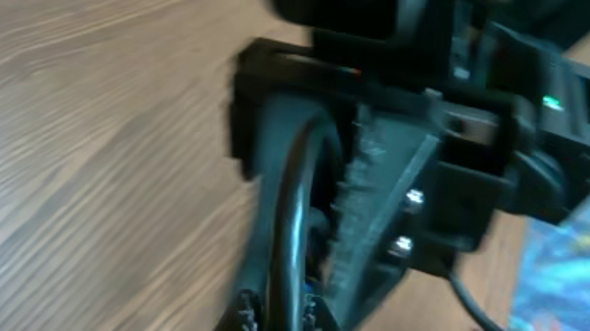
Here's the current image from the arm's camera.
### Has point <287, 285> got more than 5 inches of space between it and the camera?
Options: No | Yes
No

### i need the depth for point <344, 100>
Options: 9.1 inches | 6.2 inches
6.2 inches

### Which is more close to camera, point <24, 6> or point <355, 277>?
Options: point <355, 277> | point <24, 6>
point <355, 277>

